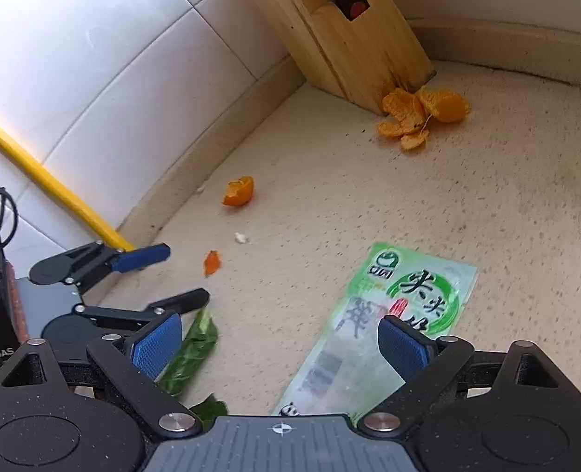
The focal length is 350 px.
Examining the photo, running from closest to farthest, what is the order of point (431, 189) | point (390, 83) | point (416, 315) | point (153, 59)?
point (416, 315)
point (431, 189)
point (390, 83)
point (153, 59)

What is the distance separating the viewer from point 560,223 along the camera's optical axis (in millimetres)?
149

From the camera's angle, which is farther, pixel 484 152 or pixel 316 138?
pixel 316 138

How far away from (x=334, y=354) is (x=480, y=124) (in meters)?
0.192

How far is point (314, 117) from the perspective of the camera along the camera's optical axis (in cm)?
35.1

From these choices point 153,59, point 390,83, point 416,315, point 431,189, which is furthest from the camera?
point 153,59

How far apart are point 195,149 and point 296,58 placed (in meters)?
0.160

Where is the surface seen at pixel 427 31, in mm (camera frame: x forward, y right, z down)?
(265, 128, -192)

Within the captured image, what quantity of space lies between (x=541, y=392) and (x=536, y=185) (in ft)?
0.515

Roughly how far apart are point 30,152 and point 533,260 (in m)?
0.461

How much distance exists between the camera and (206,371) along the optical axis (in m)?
0.224

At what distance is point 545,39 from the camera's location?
17.1cm

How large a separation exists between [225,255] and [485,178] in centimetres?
21.7

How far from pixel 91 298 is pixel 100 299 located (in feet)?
0.044

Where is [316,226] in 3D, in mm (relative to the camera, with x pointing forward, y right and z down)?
(261, 19, -7)

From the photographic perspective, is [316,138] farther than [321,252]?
Yes

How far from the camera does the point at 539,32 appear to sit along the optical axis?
0.173 meters

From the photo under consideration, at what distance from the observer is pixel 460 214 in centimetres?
19.3

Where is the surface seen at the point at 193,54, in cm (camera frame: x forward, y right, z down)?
(34.8, -11.1, -21.0)

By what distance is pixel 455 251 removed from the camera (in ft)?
0.604

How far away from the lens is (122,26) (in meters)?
0.295

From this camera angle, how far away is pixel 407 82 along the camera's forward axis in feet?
0.889

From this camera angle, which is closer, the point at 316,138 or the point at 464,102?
the point at 464,102
